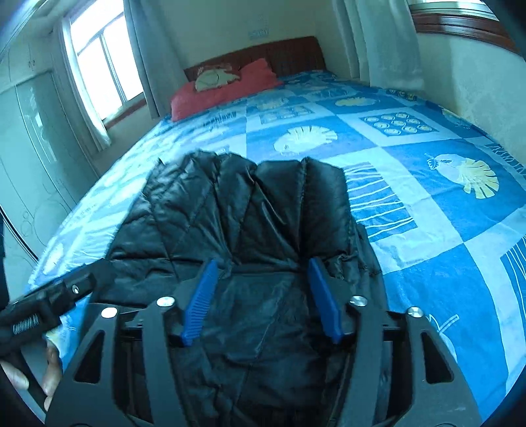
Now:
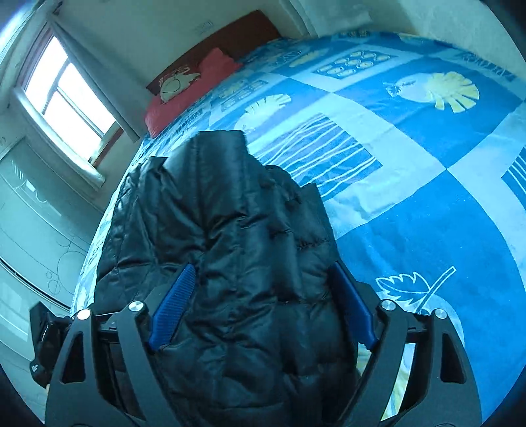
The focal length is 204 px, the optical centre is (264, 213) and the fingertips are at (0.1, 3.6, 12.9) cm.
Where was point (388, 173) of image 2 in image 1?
[421, 234]
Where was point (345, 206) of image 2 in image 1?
[384, 252]
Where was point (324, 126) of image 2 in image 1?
[371, 176]
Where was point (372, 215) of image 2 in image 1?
[406, 265]
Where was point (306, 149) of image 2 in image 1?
[354, 191]
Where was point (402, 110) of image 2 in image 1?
[438, 185]
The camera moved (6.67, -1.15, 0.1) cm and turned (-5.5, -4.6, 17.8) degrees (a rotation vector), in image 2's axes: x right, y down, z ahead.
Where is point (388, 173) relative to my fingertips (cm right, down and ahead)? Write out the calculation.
Same point in image 1: (421, 234)
Lens distortion: too large to triangulate
Depth by eye ≈ 15.0 cm
Right of the camera ≈ 10.7 cm
Down from the camera ≈ -3.4 cm
From the fingertips = (right, down, depth) - fingertips = (10.7, -3.4, 15.0) - (0.1, 3.6, 12.9) = (10.6, -7.0, 2.1) cm
Between the fingers? no
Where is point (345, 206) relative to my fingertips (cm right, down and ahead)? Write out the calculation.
Same point in image 1: (384, 252)
Lens distortion: too large to triangulate
Depth by eye ≈ 15.9 cm
Right of the camera ≈ 6.7 cm
Down from the camera ≈ -0.5 cm
From the fingertips = (right, down, depth) - fingertips = (6.7, -0.5, 15.9) - (0.1, 3.6, 12.9) = (6.6, -4.1, 3.0) cm
Between the fingers? no
